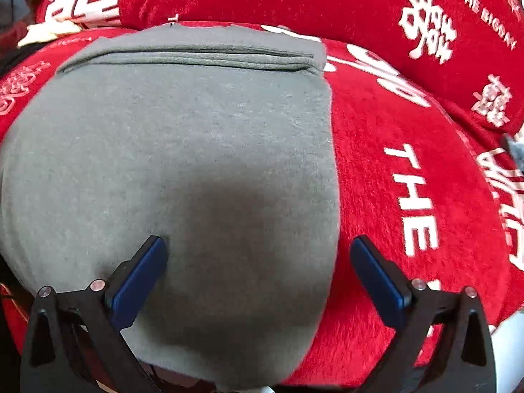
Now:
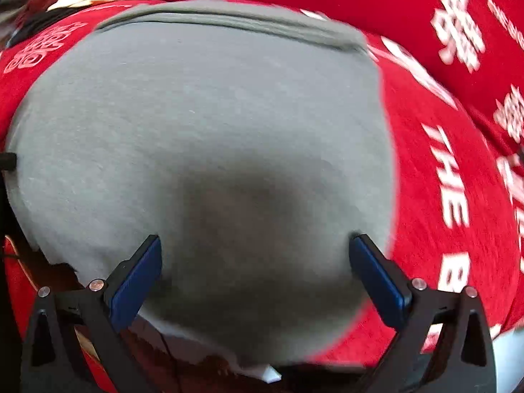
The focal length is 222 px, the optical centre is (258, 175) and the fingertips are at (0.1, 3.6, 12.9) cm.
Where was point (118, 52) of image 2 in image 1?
[81, 94]
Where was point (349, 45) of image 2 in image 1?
[300, 65]
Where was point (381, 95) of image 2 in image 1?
[329, 119]
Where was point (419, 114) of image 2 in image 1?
[377, 131]
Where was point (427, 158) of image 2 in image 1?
[384, 184]
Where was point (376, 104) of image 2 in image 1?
[323, 130]
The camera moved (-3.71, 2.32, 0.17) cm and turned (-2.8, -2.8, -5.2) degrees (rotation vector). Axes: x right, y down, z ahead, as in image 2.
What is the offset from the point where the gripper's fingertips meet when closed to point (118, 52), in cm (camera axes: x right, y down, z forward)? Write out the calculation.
Same point in image 1: (81, 94)
Lens distortion: too large to triangulate
Estimated depth ~ 16.9 cm
Right of the camera ~ -14.4 cm
Down from the camera ~ -12.7 cm
From the fingertips = (right, down, depth) - fingertips = (-14.4, -12.7, 16.9) - (0.1, 3.6, 12.9) = (-14.5, -16.3, 4.0) cm
Is that point where the fingertips would close? no
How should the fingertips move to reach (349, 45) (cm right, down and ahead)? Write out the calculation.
Same point in image 1: (300, 65)
Lens distortion: too large to triangulate
Estimated depth ~ 20.5 cm
Right of the camera ~ 10.4 cm
Down from the camera ~ -14.8 cm
From the fingertips = (right, down, depth) - fingertips = (10.4, -14.8, 20.5) - (0.1, 3.6, 12.9) = (10.3, -18.4, 7.6) cm
Is that point where the fingertips would close? no
